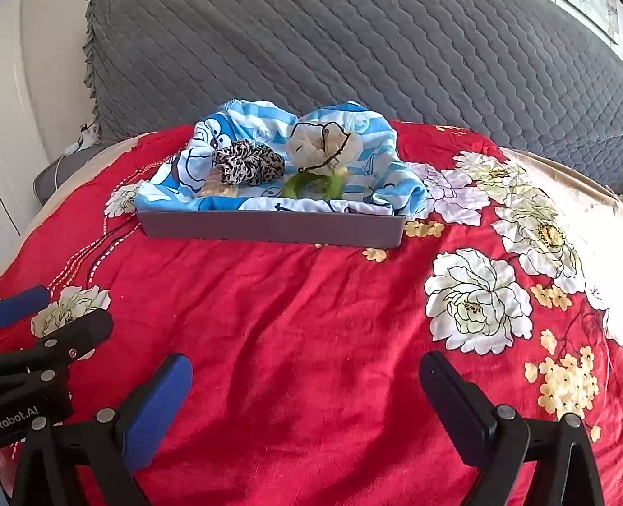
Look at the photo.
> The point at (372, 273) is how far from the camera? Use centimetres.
23.5 centimetres
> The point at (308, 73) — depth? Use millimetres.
557 millimetres
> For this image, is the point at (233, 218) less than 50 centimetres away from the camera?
Yep
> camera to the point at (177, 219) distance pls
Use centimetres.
27.5 centimetres
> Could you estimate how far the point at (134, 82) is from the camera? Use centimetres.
55.6 centimetres
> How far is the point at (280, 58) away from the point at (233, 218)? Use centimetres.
51.1 centimetres
